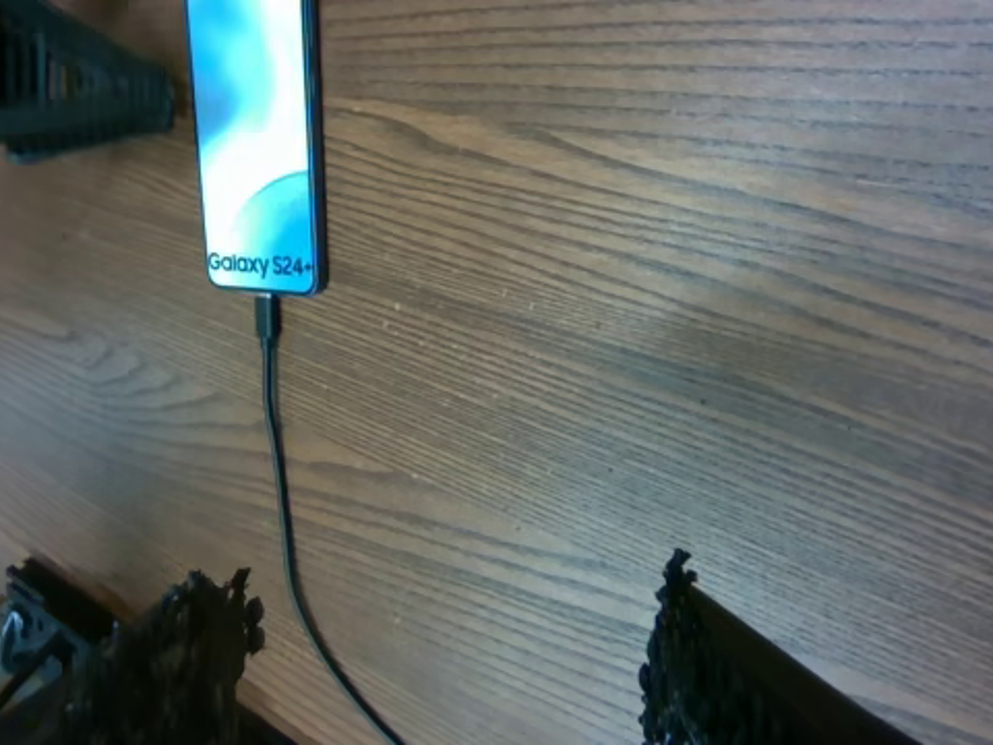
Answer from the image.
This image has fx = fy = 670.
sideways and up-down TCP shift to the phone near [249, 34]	94 mm left; 84 mm up
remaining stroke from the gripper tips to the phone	264 mm
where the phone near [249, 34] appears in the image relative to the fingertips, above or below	above
